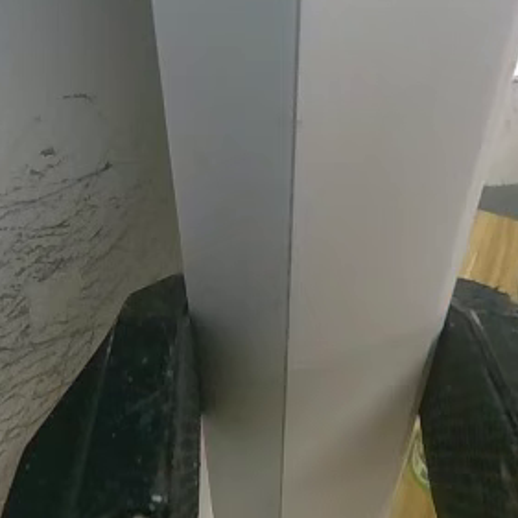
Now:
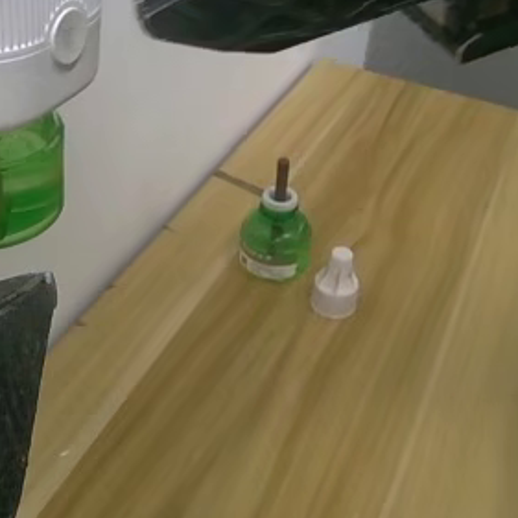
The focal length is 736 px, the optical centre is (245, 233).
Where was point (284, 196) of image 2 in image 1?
hidden
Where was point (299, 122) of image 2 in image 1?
hidden
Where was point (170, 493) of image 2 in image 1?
out of view
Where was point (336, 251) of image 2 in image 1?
out of view
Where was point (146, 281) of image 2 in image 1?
hidden
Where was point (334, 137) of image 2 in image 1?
hidden
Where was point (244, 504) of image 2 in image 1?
out of view
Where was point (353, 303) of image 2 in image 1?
out of view
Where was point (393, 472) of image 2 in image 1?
out of view
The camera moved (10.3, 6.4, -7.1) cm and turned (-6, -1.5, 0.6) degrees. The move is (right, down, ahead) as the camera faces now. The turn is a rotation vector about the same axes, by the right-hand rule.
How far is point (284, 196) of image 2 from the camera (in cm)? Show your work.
Match in image 1: hidden, so can't triangulate
Depth by eye ~ 42.6 cm
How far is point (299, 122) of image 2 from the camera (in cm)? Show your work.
Match in image 1: hidden, so can't triangulate
Depth by eye ~ 59.0 cm
